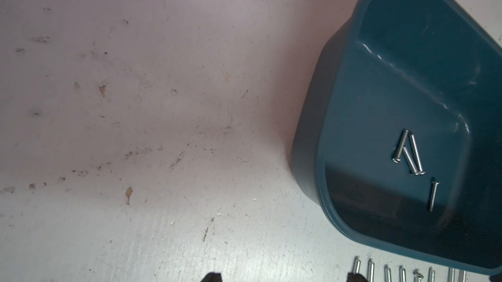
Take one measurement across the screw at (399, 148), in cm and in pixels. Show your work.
Actual size ≈ 3.5 cm
Edge pixels: (395, 162), (407, 129)
Apparent size = √((407 - 395)² + (162 - 129)²) = 35 px
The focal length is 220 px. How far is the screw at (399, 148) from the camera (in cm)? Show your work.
Depth = focal length · actual size / apparent size = 220 · 3.5 / 35 = 22.0 cm
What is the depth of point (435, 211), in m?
0.251
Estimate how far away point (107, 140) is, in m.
0.137
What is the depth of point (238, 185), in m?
0.169
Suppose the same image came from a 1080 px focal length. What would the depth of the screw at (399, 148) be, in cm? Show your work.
Depth = focal length · actual size / apparent size = 1080 · 3.5 / 35 = 108.0 cm
